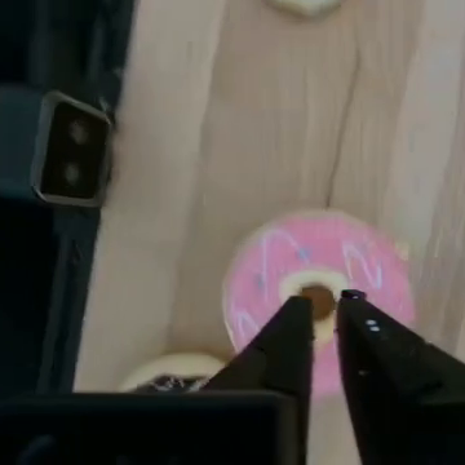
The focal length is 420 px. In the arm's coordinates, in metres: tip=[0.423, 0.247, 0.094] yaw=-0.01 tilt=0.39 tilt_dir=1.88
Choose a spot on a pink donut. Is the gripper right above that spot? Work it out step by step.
Pink donut: pixel (311, 243)
Going straight down, the gripper lands at: (328, 284)
Offset right in the image ≈ -0.007 m
Offset up in the image ≈ 0.016 m
Image right, in the arm's axes = (cos(yaw), sin(yaw)) = (cos(-0.01), sin(-0.01)) = (1.000, -0.010)
Image up, in the arm's axes = (-sin(yaw), cos(yaw)) = (0.010, 1.000)
Move = offset right × image right + offset up × image up = -0.007 × (1.000, -0.010) + 0.016 × (0.010, 1.000) = (-0.007, 0.016) m
Target = tip + move = (0.423, 0.247) + (-0.007, 0.016) = (0.416, 0.263) m
Distance to move = √((-0.007)² + 0.016²) = 0.017 m
Lined up (within 0.02 m)? 0.017 < 0.02, so yes
